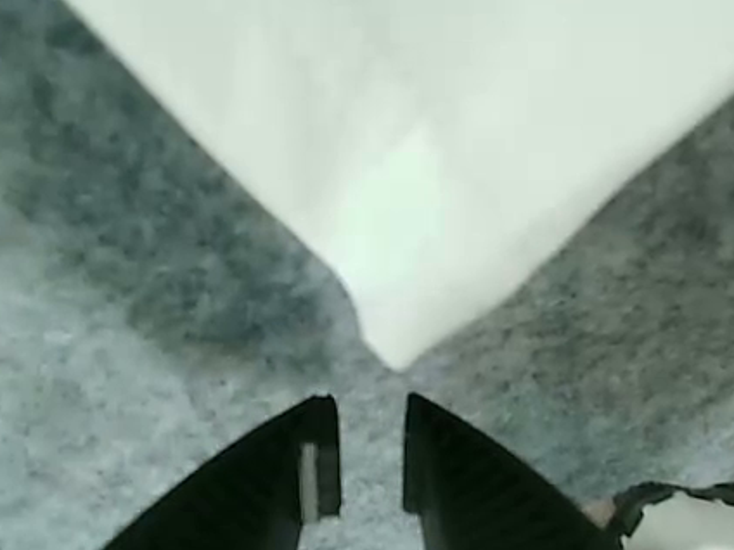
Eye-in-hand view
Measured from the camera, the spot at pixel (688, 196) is 12 centimeters away.
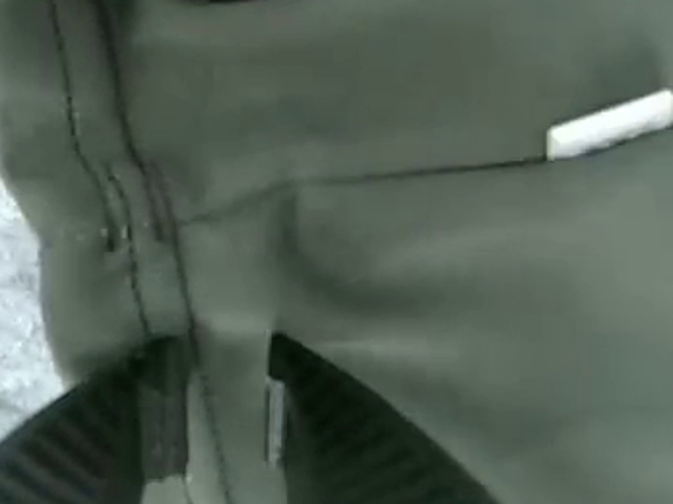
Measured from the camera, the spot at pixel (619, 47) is 13 centimeters away.
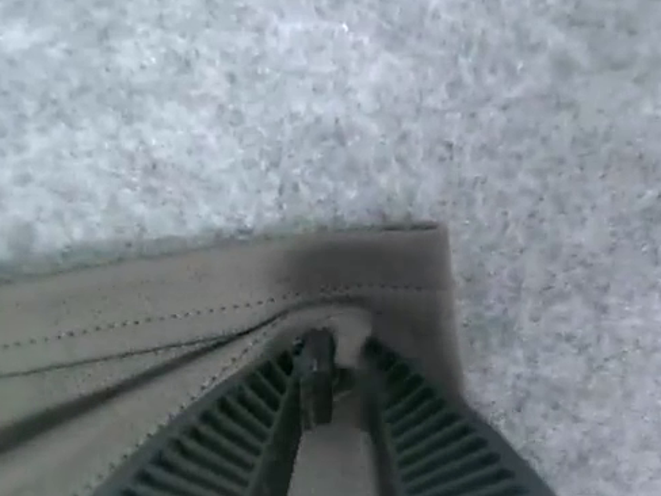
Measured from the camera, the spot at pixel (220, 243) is 13 centimeters away.
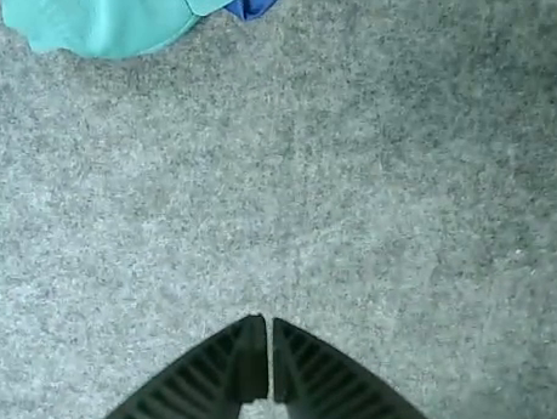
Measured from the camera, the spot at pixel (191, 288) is 23 centimeters away.
